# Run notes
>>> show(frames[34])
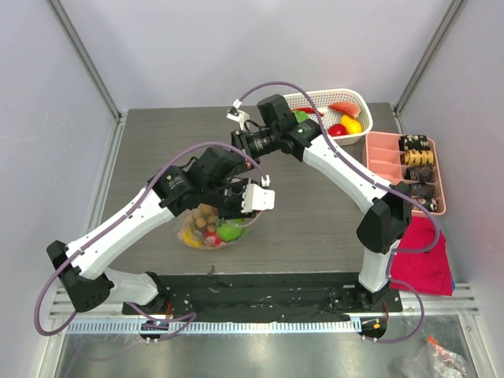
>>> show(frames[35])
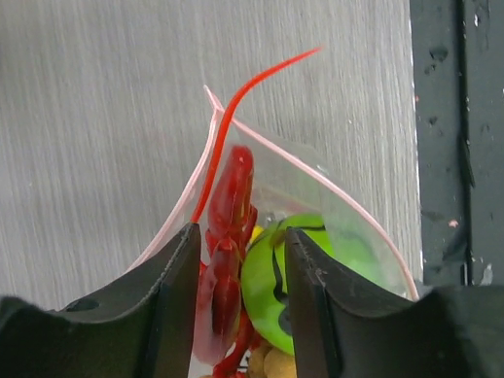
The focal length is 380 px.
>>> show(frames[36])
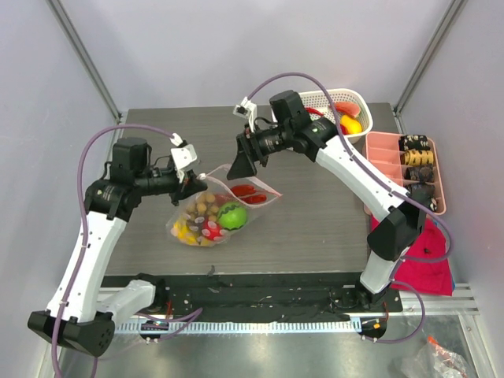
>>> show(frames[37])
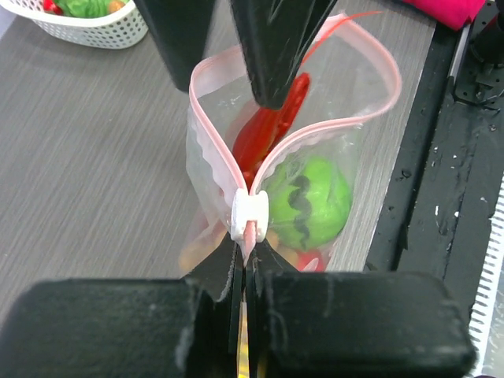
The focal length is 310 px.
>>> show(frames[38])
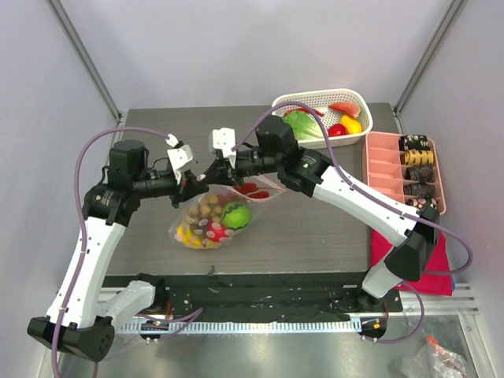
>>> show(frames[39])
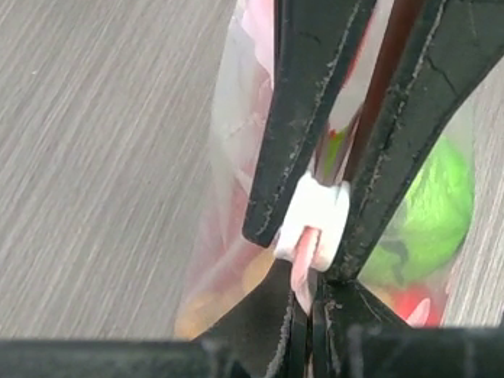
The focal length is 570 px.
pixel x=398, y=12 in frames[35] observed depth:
33.5 cm
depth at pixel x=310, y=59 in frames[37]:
50.3 cm
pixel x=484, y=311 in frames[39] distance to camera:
41.4 cm
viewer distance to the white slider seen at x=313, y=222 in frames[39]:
9.8 cm
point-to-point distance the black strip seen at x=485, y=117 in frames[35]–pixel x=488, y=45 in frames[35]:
6.0 cm
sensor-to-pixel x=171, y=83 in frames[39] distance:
50.0 cm
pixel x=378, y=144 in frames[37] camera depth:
46.3 cm
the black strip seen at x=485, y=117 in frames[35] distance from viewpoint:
32.9 cm
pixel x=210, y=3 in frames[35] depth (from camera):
37.4 cm
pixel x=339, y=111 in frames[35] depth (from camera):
35.9 cm
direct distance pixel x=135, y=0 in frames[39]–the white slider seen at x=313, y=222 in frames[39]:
48.1 cm
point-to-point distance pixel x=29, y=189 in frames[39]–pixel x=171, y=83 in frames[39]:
14.4 cm
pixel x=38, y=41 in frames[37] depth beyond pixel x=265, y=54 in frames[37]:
41.2 cm
